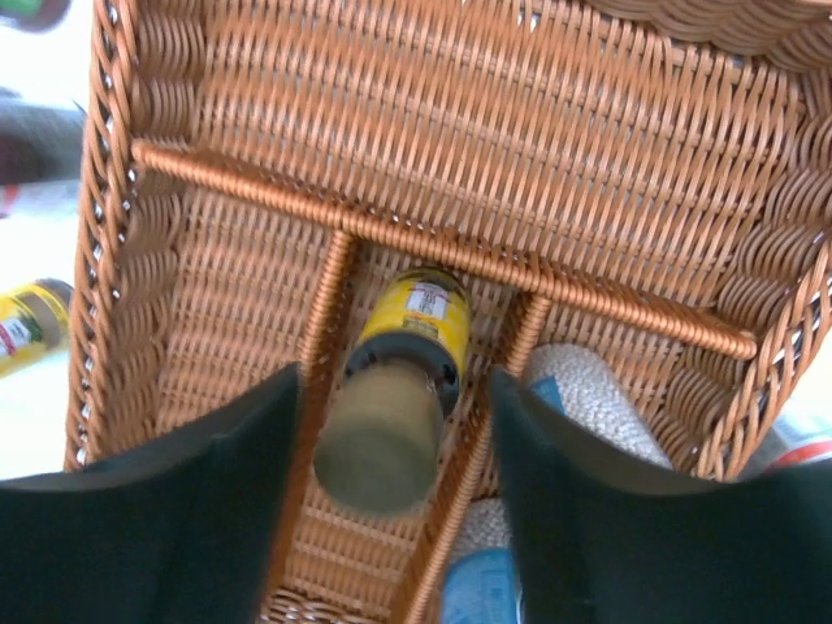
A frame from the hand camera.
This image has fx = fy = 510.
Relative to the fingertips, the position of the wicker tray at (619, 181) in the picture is higher.
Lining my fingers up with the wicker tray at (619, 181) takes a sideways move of 98 mm to the right.
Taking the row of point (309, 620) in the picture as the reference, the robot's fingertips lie above it.
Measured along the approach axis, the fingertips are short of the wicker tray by 114 mm.
